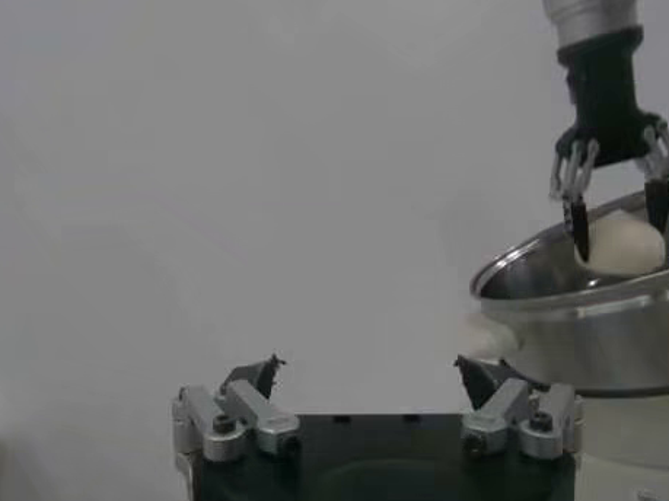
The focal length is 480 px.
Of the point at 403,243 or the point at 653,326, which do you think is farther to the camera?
the point at 403,243

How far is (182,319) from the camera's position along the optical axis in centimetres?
65.2

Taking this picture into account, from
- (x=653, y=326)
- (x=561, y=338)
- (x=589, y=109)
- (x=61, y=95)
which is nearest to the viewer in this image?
(x=653, y=326)

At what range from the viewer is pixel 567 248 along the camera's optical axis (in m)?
0.500

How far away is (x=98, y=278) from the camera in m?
0.638

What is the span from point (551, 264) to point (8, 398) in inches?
27.73

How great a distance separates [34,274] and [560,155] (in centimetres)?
63.9

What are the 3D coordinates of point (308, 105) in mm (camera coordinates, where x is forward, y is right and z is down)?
(645, -35, -194)

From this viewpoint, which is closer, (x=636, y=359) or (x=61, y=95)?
(x=636, y=359)

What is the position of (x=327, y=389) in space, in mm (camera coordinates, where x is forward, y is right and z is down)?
(677, -10, 197)

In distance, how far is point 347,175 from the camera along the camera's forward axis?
65.6 centimetres

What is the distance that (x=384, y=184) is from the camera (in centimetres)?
66.2

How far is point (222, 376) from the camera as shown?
0.663 meters

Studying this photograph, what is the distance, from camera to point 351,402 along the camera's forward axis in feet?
2.237

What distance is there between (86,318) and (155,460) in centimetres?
22.0

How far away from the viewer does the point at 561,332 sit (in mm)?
307

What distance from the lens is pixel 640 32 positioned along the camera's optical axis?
381mm

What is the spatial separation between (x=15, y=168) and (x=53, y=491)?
0.440m

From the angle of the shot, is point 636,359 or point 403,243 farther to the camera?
point 403,243

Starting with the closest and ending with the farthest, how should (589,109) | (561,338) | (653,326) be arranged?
(653,326)
(561,338)
(589,109)

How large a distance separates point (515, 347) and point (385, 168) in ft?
1.185

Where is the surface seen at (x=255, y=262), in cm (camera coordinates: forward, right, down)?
(65.4, -10.6, 1.7)

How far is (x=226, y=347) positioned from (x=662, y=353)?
520mm
